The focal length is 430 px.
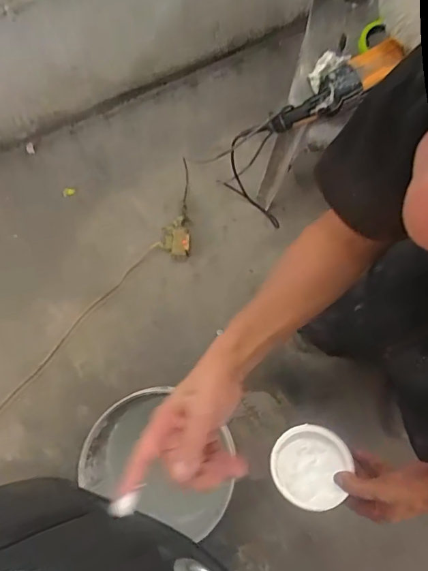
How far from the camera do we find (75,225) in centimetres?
123.0

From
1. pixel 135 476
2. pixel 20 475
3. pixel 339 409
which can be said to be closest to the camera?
pixel 135 476

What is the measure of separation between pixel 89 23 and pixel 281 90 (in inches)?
21.34

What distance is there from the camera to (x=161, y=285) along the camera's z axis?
121.1cm

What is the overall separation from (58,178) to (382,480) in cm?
109.1

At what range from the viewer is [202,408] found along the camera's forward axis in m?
0.42

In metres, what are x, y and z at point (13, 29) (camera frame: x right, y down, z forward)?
(-0.408, -0.520, 0.881)

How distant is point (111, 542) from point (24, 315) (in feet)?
2.82

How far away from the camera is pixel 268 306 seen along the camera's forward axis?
1.531 ft

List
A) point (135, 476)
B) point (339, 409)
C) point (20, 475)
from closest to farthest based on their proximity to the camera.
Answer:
point (135, 476) < point (20, 475) < point (339, 409)

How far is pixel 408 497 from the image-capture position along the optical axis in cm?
50.5

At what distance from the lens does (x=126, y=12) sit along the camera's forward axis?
3.156 feet

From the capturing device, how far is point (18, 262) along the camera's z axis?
121.8cm

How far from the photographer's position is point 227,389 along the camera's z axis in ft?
1.41

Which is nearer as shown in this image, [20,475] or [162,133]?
[20,475]

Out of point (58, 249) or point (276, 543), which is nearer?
point (276, 543)

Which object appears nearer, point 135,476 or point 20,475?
point 135,476

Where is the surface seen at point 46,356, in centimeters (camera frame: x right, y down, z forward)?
(-45.8, 19.4, 118.2)

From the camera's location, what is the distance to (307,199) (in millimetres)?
1191

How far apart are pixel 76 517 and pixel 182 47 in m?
1.10

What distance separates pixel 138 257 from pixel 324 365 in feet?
1.98

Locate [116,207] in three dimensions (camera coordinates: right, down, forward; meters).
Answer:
(-0.275, -0.221, 1.228)

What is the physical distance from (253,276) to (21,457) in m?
0.76
